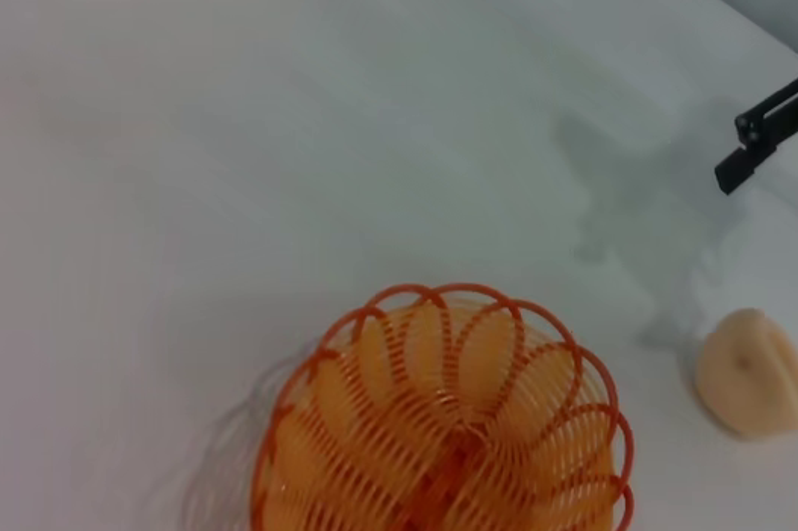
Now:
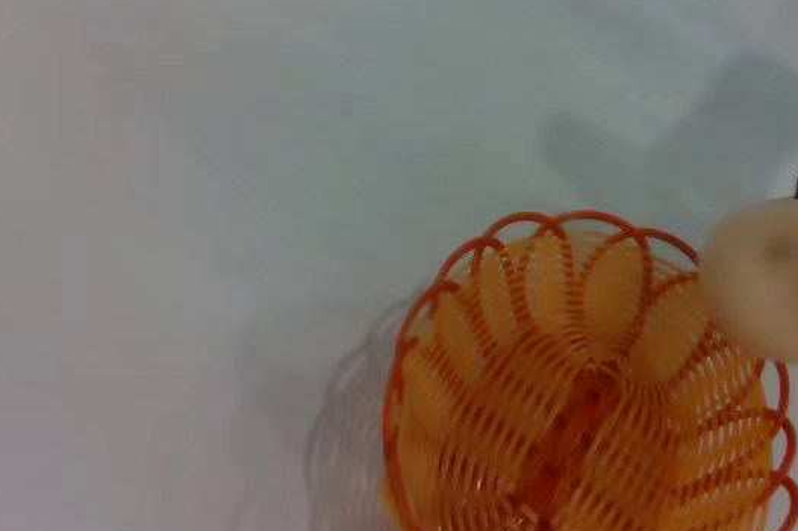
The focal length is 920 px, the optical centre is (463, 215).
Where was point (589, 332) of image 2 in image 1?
[462, 394]
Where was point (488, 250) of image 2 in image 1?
[369, 319]
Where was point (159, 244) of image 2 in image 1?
[55, 298]
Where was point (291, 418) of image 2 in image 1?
[170, 473]
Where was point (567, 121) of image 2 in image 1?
[465, 181]
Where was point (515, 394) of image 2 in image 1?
[386, 453]
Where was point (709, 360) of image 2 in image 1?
[568, 425]
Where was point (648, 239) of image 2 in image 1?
[521, 310]
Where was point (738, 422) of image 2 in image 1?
[586, 486]
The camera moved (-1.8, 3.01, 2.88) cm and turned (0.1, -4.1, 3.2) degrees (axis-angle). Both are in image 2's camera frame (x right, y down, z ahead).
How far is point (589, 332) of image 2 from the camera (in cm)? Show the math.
In image 1: (462, 394)
Lens distortion: small
With the camera's turn undone = (462, 394) rotated by (-0.1, 4.1, -3.2) degrees = (538, 394)
Shift in y = 394 − 332 = 62 px
Pixels from centre = 394 − 215 = 179 px
Depth = (focal length × move down − pixels from centre × move ahead) ÷ shift = (920 × 3.01 − 179 × 2.88) ÷ 62 = (2769.2 − 515.52) ÷ 62 = 2253.68 ÷ 62 = 36.3 cm
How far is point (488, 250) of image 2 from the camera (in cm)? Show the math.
In image 1: (369, 319)
Lens distortion: small
With the camera's turn undone = (369, 319) rotated by (-0.1, 4.1, -3.2) degrees = (441, 323)
Shift in y = 323 − 250 = 73 px
Pixels from centre = 323 − 215 = 108 px
Depth = (focal length × move down − pixels from centre × move ahead) ÷ shift = (920 × 3.01 − 108 × 2.88) ÷ 73 = (2769.2 − 311.04) ÷ 73 = 2458.16 ÷ 73 = 33.7 cm
